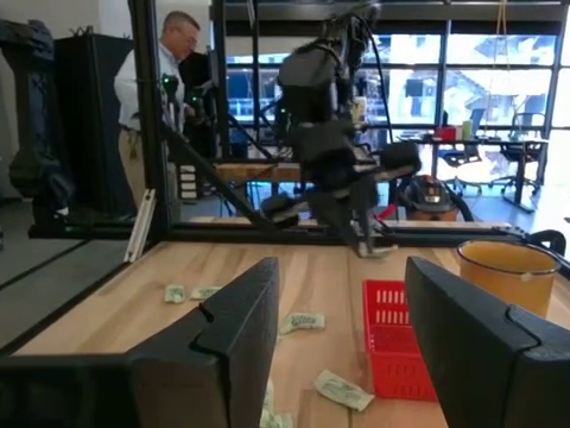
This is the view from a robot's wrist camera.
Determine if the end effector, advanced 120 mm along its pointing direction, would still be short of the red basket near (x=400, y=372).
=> yes
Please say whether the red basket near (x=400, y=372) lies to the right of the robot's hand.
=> yes
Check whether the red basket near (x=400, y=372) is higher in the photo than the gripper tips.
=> no
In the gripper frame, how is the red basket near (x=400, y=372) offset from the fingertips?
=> right: 65 mm, down: 195 mm, forward: 172 mm
